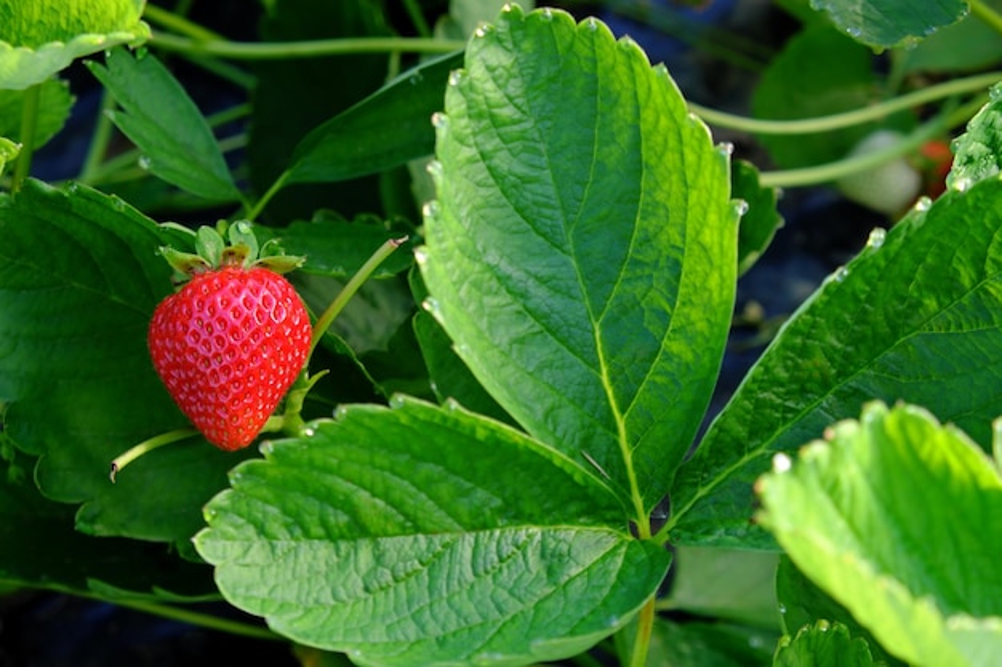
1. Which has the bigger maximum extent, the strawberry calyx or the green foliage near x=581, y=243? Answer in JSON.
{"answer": "green foliage"}
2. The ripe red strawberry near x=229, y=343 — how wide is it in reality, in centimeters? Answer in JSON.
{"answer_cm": 2.9}
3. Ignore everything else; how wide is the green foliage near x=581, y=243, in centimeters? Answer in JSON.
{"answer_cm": 5.6}
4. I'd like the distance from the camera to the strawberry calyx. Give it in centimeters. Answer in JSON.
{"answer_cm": 35.6}
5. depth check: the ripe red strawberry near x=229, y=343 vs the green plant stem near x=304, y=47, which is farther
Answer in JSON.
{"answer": "green plant stem"}
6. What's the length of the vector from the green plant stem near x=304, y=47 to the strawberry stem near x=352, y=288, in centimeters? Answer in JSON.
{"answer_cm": 16.7}
